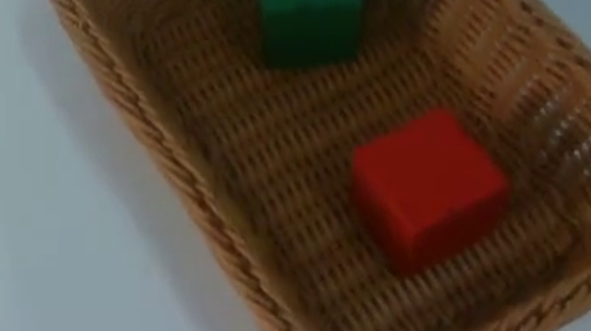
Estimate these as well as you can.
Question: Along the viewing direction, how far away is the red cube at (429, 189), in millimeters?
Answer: 444mm

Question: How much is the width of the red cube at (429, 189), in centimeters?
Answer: 6.2cm

